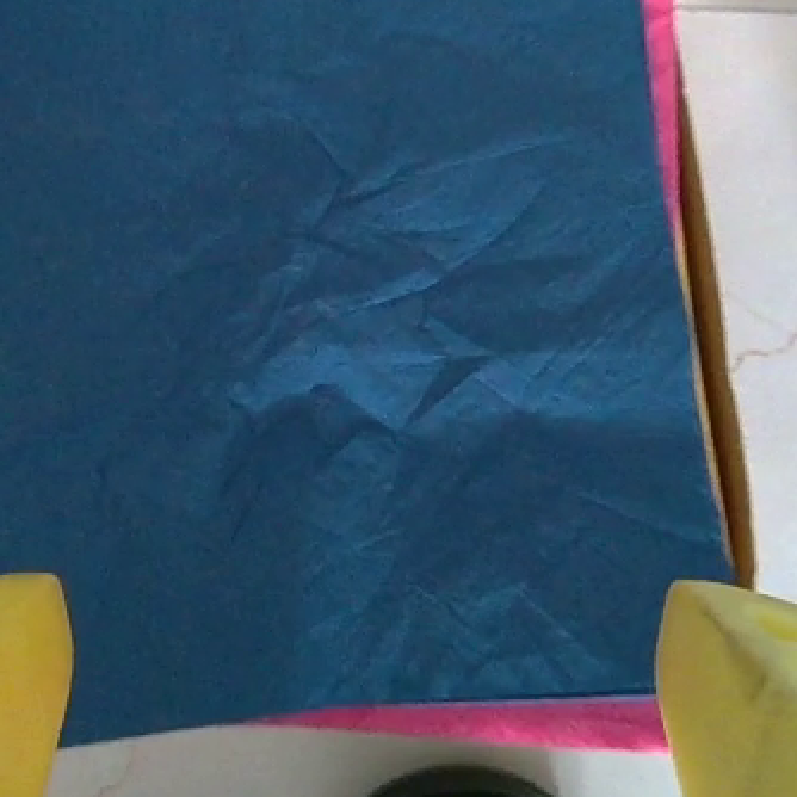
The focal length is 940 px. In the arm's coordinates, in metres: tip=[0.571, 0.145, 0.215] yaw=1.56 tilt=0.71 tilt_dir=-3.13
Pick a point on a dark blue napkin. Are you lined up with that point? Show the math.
Dark blue napkin: pixel (287, 342)
Going straight down, the gripper lands at: (377, 569)
Gap right in the picture ≈ -0.022 m
Gap up in the picture ≈ 0.053 m
Picture right, in the arm's axes = (cos(yaw), sin(yaw)) = (cos(1.56), sin(1.56)) = (0.011, 1.000)
Picture up, in the arm's axes = (-sin(yaw), cos(yaw)) = (-1.000, 0.011)
Move = gap right × picture right + gap up × picture up = -0.022 × (0.011, 1.000) + 0.053 × (-1.000, 0.011) = (-0.053, -0.021) m
Target = tip + move = (0.571, 0.145) + (-0.053, -0.021) = (0.518, 0.124) m
Length of the move = √((-0.053)² + (-0.021)²) = 0.057 m
Lined up (within 0.02 m)? 0.057 ≥ 0.02, so no
